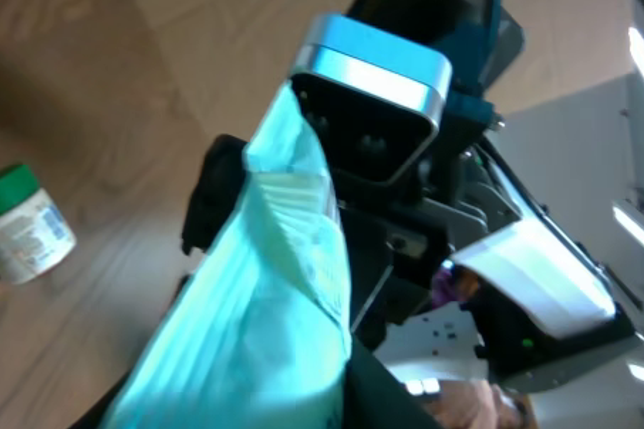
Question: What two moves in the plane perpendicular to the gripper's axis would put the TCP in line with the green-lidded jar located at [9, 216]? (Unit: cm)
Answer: 18.6 centimeters to the left / 9.8 centimeters down.

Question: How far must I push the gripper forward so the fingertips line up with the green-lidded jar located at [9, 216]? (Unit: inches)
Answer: 9.3 inches.

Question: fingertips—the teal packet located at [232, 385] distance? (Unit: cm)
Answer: 2.3 centimeters.

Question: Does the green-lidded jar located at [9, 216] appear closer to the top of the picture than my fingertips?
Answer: Yes.

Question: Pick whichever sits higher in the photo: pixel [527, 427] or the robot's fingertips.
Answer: The robot's fingertips.

